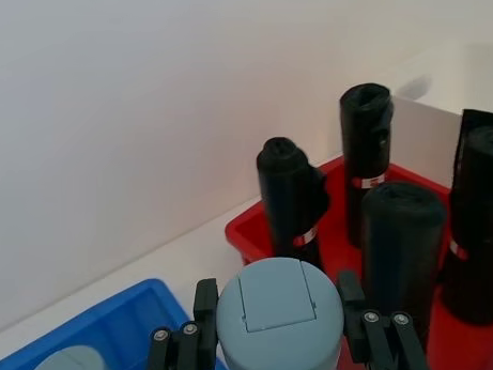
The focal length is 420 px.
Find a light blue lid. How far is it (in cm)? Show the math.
Pixel: (278, 318)
Opposite edges: (217, 324), (343, 313)
Size in the image = sqrt((343 - 217)**2 + (324 - 313)**2) = 126 px
Real size ~ 5.0 cm
Distance from the camera = focal length * real size / size in the image = 420 * 5.0 / 126 = 16.7 cm
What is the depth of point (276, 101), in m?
0.48
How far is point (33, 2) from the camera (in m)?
0.31
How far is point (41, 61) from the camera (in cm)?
32.9
